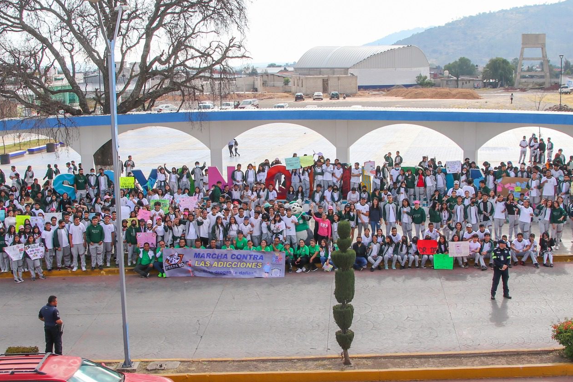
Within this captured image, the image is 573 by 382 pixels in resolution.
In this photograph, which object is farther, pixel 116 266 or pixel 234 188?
pixel 234 188

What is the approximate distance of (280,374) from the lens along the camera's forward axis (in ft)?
39.4

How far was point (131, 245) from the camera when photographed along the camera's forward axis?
19.2 m

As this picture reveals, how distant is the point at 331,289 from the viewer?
16.7 metres

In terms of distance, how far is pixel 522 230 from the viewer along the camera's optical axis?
19.0m

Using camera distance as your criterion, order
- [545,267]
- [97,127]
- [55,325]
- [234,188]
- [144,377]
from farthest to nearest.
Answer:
[97,127], [234,188], [545,267], [55,325], [144,377]

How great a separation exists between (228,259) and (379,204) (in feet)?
16.9

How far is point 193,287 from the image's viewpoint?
17.5m

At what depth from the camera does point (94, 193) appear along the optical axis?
79.7ft

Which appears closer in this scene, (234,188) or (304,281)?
(304,281)

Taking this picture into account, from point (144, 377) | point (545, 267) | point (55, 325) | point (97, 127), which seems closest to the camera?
point (144, 377)

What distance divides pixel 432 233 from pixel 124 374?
986 cm

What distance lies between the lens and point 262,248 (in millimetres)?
17935

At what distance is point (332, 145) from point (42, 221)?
29431mm

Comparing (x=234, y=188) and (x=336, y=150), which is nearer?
(x=234, y=188)

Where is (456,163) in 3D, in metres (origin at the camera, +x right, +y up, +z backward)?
(5.98, 0.95, -22.92)

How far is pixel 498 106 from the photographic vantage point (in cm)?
6656

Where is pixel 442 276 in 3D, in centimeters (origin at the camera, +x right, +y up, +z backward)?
(408, -223, -1712)

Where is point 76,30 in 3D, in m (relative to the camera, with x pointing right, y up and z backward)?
(-9.07, 6.96, -29.11)

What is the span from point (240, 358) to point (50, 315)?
12.0 ft

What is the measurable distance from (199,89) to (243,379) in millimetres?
19461

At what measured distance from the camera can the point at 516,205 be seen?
19.0 meters

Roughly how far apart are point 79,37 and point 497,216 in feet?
64.4
